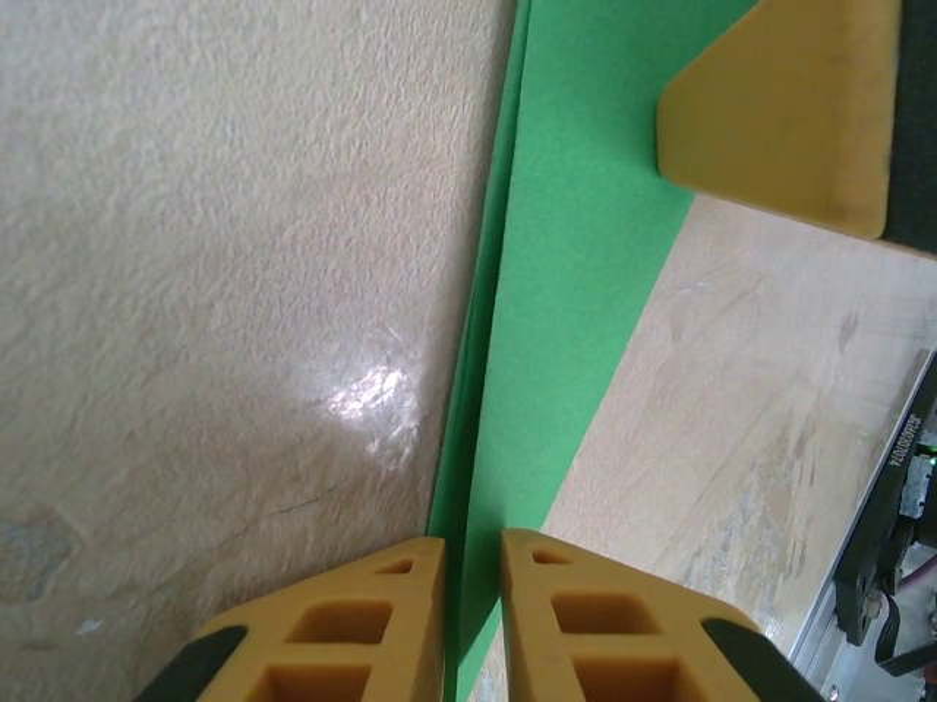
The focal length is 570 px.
the green sheet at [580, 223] offset above or below gripper aim (wrist camera) (millimeters; positive means up): 48
the green sheet lateral side vs the fingertips: right
the green sheet approach depth from the fingertips (millimeters): 30
